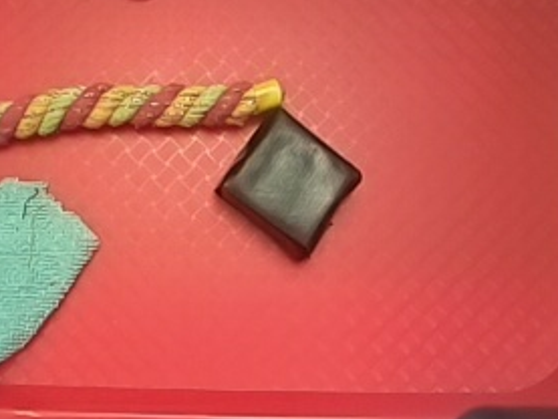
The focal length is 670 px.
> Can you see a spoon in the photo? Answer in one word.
No
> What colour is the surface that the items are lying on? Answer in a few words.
Red
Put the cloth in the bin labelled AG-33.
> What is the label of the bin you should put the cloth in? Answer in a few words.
AG-33
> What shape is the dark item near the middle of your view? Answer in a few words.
Roughly square
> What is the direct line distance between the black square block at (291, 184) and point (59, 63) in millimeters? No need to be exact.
115 mm.
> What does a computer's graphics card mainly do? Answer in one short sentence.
It produces the images shown on the screen.
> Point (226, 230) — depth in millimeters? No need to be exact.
287 mm.
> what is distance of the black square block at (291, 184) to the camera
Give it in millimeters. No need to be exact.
271 mm.
